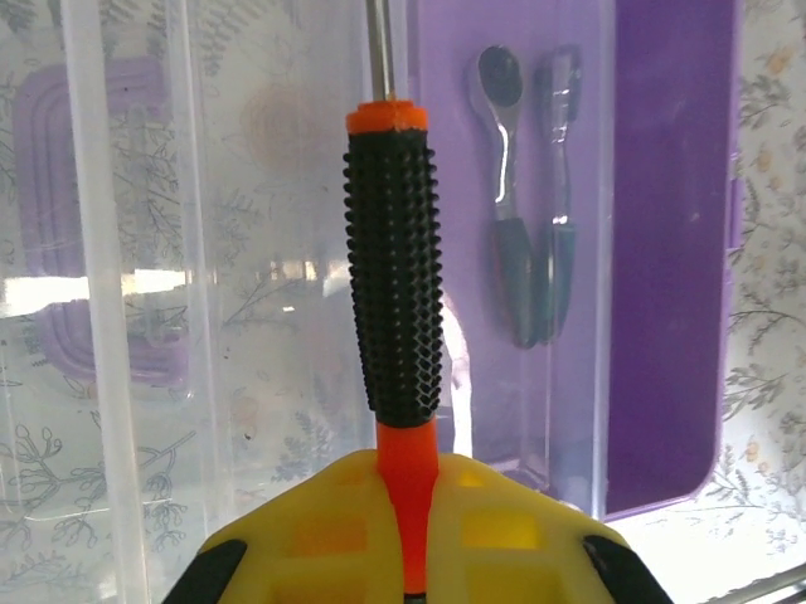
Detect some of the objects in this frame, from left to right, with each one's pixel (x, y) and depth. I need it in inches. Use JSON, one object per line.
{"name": "purple plastic tray", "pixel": [45, 167], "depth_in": 7.5}
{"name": "clear plastic container", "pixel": [179, 352], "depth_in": 8.4}
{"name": "spoon with teal handle", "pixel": [498, 97], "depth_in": 9.3}
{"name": "purple plastic tray", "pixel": [678, 215], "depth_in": 9.4}

